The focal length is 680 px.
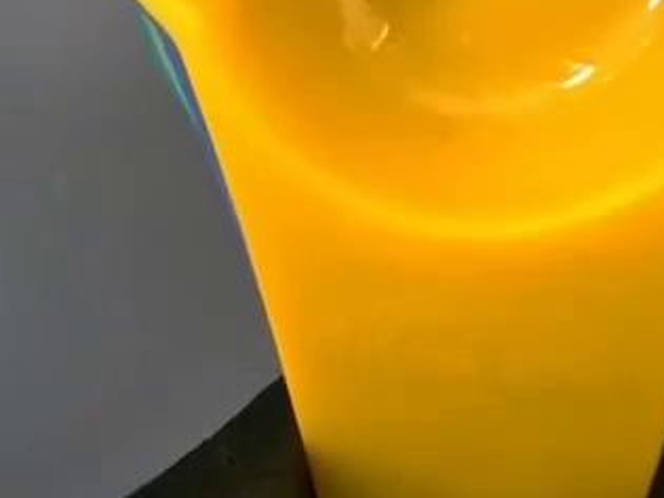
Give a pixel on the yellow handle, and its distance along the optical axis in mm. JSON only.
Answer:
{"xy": [487, 448], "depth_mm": 74}

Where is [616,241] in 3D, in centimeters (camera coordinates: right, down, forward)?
(2.6, -0.1, 6.2)

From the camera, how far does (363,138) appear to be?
0.07 meters

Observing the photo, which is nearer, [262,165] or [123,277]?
[262,165]

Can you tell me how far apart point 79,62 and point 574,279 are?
0.391ft

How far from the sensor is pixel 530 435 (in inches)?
2.83

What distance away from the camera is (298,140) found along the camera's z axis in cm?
6.8

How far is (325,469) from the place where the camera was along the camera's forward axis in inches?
3.09

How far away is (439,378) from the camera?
71 mm

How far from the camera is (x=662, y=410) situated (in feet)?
0.22

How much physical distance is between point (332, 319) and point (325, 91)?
0.92 inches

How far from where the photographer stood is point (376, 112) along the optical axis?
7.0cm

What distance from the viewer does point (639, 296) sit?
0.208ft

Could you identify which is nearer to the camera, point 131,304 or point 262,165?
point 262,165

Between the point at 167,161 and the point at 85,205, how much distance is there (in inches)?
0.94

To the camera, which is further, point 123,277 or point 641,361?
point 123,277

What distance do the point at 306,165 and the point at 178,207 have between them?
0.291 feet

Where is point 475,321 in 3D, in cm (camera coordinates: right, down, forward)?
(1.4, 0.7, 6.8)
